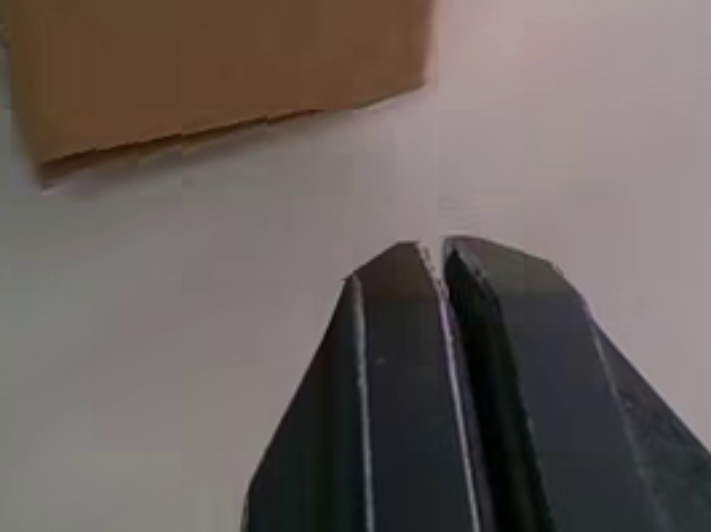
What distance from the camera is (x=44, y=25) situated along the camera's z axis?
15.3cm

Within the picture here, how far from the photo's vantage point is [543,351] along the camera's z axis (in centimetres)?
7.2

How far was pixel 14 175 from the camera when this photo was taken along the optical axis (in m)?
0.185

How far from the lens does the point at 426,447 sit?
6.5cm

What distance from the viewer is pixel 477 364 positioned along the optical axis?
0.074 meters

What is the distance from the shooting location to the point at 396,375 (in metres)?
0.070
